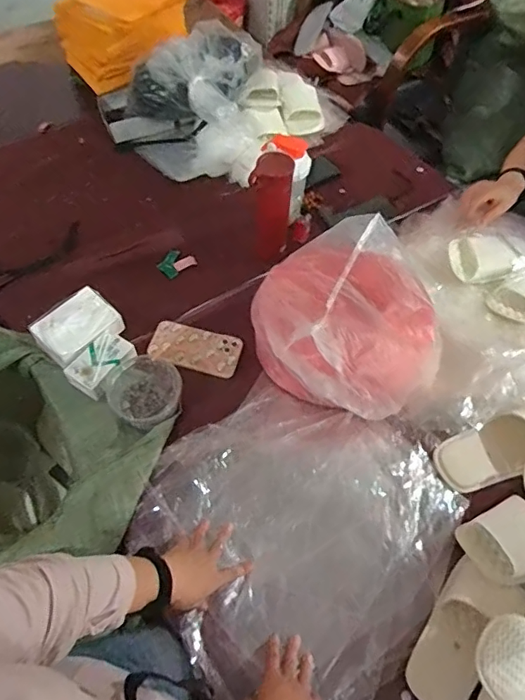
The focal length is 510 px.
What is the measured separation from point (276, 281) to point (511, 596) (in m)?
0.55

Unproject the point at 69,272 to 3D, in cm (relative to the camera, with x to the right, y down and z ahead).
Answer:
(-37.3, -15.0, 97.5)

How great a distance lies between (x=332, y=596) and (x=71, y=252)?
0.77m

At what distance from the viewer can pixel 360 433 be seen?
2.653 ft

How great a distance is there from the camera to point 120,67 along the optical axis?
48.53 inches

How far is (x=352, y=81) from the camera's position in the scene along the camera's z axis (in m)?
1.74

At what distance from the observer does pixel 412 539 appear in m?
0.74

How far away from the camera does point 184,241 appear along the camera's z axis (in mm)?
1020

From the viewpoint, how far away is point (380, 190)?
1.31 meters

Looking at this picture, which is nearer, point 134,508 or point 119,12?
point 134,508

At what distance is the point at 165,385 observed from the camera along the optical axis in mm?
823

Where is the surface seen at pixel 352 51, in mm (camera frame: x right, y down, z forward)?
(307, -1024, 1736)

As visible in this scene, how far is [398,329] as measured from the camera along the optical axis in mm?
769

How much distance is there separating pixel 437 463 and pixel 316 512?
217mm

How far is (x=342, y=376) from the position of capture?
695 mm

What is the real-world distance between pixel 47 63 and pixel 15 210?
1.885 feet

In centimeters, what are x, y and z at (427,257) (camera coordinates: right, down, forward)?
(32.3, -18.2, 99.6)

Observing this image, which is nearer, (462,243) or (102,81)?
(462,243)

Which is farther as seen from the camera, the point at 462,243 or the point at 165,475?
the point at 462,243

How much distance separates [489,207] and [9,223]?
0.96 m

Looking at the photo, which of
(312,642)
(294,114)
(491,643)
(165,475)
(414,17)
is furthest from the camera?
(414,17)

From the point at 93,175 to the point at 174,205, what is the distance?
198mm

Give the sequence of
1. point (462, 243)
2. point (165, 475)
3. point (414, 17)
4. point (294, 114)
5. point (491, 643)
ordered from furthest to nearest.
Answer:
point (414, 17) → point (294, 114) → point (462, 243) → point (165, 475) → point (491, 643)
